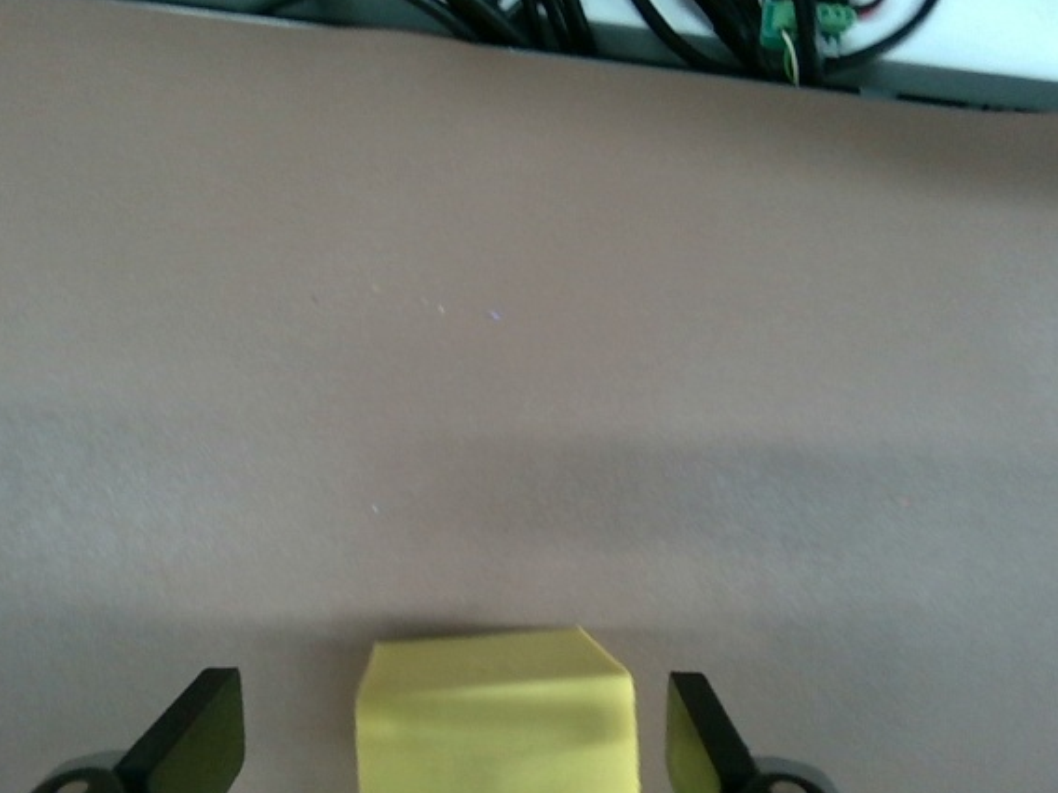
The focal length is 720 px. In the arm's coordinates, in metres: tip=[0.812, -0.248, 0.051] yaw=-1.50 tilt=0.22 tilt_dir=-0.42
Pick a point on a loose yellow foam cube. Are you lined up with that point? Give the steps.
Loose yellow foam cube: pixel (498, 754)
Where the gripper would land: (454, 712)
Gap right in the image ≈ 0.010 m
Gap up in the image ≈ -0.007 m
Image right, in the arm's axes = (cos(yaw), sin(yaw)) = (cos(-1.50), sin(-1.50)) = (0.071, -0.997)
Image up, in the arm's axes = (-sin(yaw), cos(yaw)) = (0.997, 0.071)
Move = gap right * image right + gap up * image up = 0.010 * (0.071, -0.997) + (-0.007) * (0.997, 0.071) = (-0.006, -0.010) m
Goal = tip + move = (0.812, -0.248) + (-0.006, -0.010) = (0.806, -0.258) m
Distance to move = sqrt((-0.006)^2 + (-0.010)^2) = 0.012 m
Lined up (within 0.02 m)? 0.012 < 0.02, so yes
